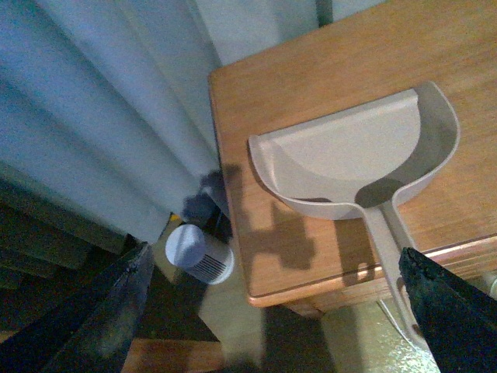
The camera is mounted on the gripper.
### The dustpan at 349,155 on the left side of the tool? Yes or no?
No

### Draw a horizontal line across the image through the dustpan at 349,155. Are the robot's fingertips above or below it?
Below

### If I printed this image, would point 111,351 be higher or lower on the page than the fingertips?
Lower

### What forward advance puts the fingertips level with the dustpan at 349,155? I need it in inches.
11.2 in

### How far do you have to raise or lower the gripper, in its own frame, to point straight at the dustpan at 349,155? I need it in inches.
3.5 in down

